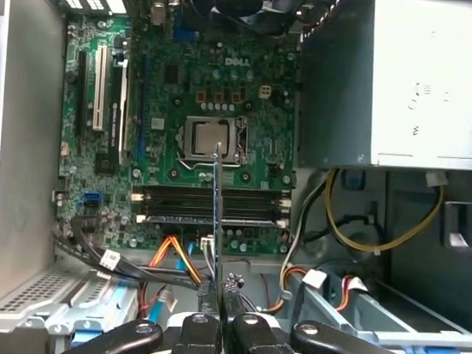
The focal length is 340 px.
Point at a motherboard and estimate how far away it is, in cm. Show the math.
Pixel: (156, 94)
Opposite edges: (62, 127), (292, 138)
Span in the image = √((292 − 62)² + (138 − 127)²) = 230 px
Actual span ≈ 24.3 cm
Distance from the camera = focal length × actual span / span in the image = 340 × 24.3 / 230 = 35.9 cm
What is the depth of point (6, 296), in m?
0.263
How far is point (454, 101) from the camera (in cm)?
21.9
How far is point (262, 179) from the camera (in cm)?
35.8
